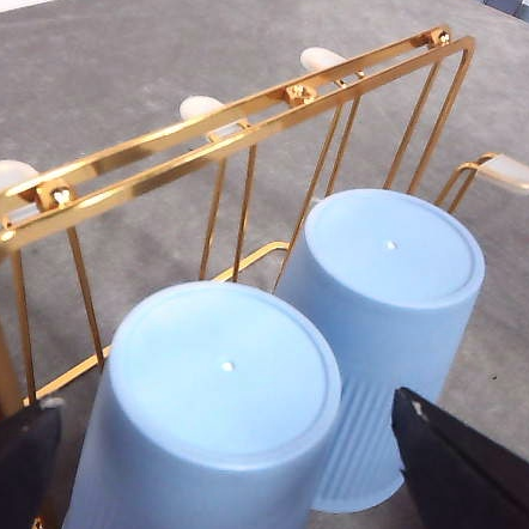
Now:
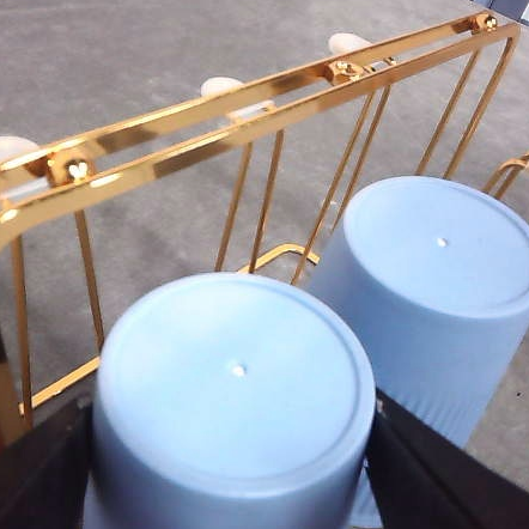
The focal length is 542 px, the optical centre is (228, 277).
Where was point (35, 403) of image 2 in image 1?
[38, 397]
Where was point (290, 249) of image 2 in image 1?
[278, 247]
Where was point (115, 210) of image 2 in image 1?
[112, 215]
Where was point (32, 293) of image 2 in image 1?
[36, 295]
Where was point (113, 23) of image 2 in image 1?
[108, 32]
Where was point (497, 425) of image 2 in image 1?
[473, 407]
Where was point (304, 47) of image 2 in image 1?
[294, 48]
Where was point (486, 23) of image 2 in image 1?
[440, 38]
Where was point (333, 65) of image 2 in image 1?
[290, 89]
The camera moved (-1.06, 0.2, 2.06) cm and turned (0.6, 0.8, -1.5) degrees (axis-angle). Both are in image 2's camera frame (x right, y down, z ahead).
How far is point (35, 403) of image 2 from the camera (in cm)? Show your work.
In image 1: (38, 397)
Lens distortion: small
Without the rotation = (38, 397) rotated by (-0.6, -0.8, 1.5) degrees = (26, 398)
Disparity in x = 26 − 35 = -9 px, too small to triangulate
Depth by eye ≈ 25.5 cm
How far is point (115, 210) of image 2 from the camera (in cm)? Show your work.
In image 1: (112, 215)
Lens distortion: small
Without the rotation = (112, 215) rotated by (-0.6, -0.8, 1.5) degrees = (106, 217)
Disparity in x = 106 − 115 = -9 px, too small to triangulate
Depth by eye ≈ 35.8 cm
